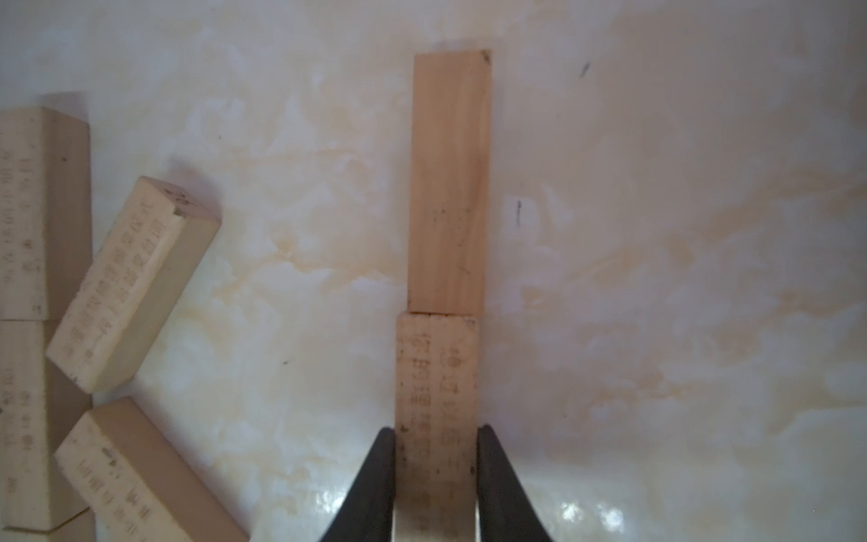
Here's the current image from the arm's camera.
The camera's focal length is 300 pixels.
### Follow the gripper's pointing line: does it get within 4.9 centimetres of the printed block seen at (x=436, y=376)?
yes

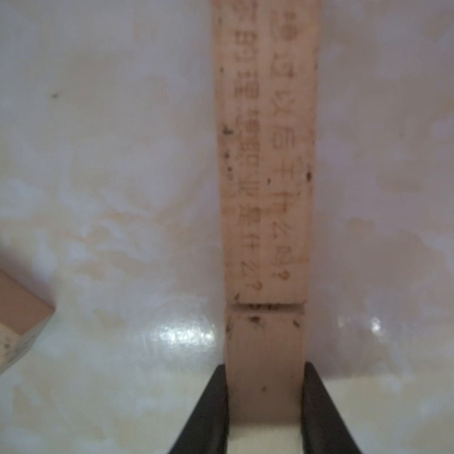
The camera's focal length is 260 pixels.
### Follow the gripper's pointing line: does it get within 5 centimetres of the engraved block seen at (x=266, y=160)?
no

